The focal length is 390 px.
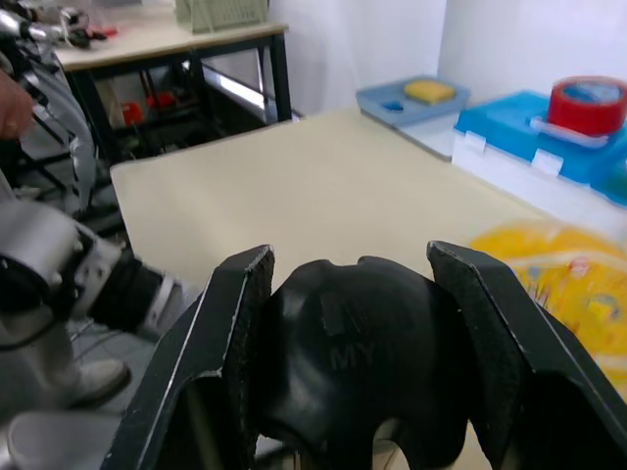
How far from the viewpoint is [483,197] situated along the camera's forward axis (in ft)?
1.98

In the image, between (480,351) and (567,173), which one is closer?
(480,351)

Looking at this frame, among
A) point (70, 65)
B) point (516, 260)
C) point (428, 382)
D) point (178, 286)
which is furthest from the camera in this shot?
point (70, 65)

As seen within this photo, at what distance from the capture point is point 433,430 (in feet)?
0.22

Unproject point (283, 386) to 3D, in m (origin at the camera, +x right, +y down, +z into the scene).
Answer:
(-0.005, 0.028, 0.069)

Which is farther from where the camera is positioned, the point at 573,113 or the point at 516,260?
the point at 573,113

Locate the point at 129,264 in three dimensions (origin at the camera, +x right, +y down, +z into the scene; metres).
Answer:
(-0.152, 0.028, 0.319)

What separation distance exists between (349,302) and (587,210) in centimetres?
56.1

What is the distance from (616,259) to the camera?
259 millimetres

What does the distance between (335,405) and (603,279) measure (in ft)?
0.86

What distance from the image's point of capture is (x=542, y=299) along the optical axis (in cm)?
25.3

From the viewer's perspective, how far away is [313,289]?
7.9 centimetres

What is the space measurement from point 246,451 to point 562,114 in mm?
657

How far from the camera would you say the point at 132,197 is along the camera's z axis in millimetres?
672

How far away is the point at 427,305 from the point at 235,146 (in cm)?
77.5

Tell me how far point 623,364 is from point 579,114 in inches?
16.87

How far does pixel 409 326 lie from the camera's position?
73mm

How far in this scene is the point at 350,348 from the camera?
0.227 ft

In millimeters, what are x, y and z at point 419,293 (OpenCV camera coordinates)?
(23, 13, 80)

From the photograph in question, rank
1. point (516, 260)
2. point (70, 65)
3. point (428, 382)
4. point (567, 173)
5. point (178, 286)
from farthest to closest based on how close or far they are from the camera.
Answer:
point (70, 65) > point (567, 173) > point (178, 286) > point (516, 260) > point (428, 382)

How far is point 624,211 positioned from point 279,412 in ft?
1.84

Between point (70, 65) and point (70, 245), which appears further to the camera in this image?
point (70, 65)

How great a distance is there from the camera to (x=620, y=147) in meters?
0.52
